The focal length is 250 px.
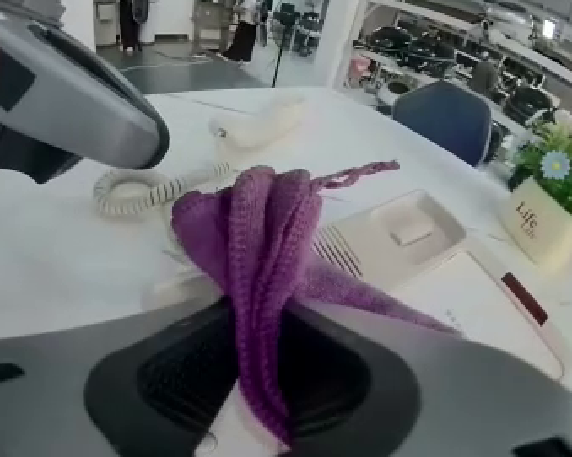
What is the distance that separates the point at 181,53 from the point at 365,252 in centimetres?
448.7

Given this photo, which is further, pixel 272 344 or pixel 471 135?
pixel 471 135

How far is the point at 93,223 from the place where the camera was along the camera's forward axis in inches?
6.86

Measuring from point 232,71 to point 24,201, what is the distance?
360.8 cm

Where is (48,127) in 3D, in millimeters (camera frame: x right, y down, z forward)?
(-88, -33, 66)

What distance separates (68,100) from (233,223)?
7.9 centimetres

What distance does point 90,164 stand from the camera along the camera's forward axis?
215 mm

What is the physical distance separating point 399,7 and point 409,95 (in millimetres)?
1047

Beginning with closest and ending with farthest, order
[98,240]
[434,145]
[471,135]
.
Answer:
1. [98,240]
2. [434,145]
3. [471,135]

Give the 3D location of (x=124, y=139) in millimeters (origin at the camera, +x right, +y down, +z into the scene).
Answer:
(-63, -33, 84)

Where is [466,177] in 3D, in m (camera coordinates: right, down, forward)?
(0.326, -0.076, 0.408)

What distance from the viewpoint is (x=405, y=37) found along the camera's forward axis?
1545mm

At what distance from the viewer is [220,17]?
140.03 inches

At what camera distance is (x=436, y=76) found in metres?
1.429

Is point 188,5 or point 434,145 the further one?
point 188,5

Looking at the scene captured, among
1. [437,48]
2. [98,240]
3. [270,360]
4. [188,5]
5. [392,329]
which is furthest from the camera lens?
[188,5]

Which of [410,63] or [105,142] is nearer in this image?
[105,142]

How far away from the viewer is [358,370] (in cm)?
6.8

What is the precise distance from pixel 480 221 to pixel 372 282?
28.0 cm

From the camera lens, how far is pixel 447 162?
0.436m

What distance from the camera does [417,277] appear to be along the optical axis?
14.4 centimetres

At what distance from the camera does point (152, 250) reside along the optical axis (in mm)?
176
